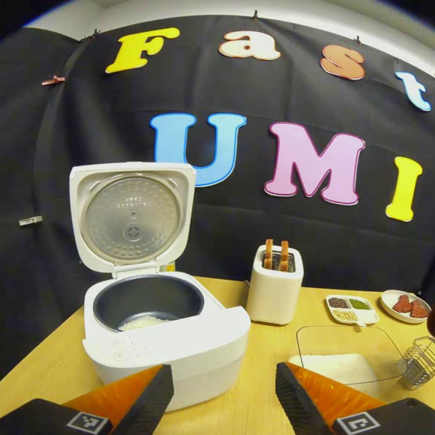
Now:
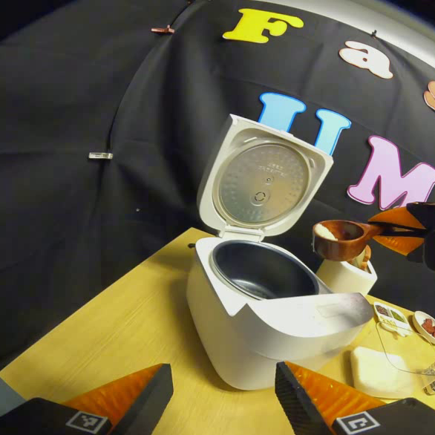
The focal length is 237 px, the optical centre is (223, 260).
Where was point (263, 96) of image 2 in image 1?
[153, 121]
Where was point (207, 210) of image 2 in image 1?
[88, 259]
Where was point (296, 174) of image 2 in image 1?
[161, 199]
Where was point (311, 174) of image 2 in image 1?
[177, 194]
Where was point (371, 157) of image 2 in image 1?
[279, 146]
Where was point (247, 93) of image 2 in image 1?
[138, 123]
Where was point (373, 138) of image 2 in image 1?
[274, 126]
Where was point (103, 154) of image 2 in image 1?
[32, 219]
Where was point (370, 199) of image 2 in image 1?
[291, 189]
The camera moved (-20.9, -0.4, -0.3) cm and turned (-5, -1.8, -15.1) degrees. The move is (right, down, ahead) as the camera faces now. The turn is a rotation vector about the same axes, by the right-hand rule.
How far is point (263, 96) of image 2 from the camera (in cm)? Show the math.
In image 1: (153, 121)
Lens distortion: too large to triangulate
Depth ≈ 62.6 cm
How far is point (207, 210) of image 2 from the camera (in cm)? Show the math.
In image 1: (88, 259)
Lens distortion: too large to triangulate
Depth ≈ 42.4 cm
